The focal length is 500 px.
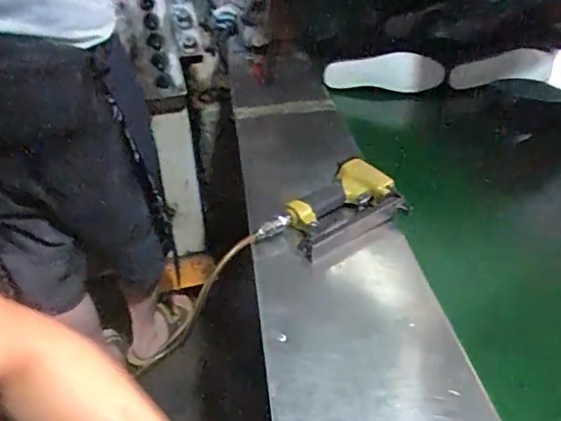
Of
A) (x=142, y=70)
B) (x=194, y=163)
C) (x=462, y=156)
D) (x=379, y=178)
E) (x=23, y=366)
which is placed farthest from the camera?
(x=194, y=163)

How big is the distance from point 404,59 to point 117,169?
673 mm

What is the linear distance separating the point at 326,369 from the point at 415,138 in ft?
2.812

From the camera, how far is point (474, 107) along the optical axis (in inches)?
46.02

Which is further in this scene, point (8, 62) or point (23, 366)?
point (8, 62)

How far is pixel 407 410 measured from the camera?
1.655ft

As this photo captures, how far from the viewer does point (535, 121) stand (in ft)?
3.510

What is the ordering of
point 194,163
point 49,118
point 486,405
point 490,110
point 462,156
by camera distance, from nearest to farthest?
1. point 486,405
2. point 49,118
3. point 490,110
4. point 462,156
5. point 194,163

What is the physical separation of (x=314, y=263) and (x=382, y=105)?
70.9 cm

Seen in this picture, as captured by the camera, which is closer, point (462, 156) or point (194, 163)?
point (462, 156)

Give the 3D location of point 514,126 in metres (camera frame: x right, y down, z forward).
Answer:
(0.509, -0.183, 1.083)

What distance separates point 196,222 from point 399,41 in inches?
35.96

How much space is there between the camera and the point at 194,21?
1339 millimetres

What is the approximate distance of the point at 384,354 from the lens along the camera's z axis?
1.851 ft

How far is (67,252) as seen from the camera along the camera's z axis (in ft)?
3.353

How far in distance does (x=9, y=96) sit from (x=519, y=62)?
1.141 meters

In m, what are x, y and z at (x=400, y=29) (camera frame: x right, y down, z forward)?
(0.237, -0.357, 0.984)

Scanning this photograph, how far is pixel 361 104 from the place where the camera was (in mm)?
1279

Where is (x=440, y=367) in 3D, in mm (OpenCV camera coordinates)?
(174, 171, 543)

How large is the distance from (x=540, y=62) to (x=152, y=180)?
0.964m

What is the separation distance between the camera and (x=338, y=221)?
2.389ft

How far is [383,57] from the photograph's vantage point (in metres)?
1.102

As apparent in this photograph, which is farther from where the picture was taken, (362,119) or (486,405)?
(362,119)
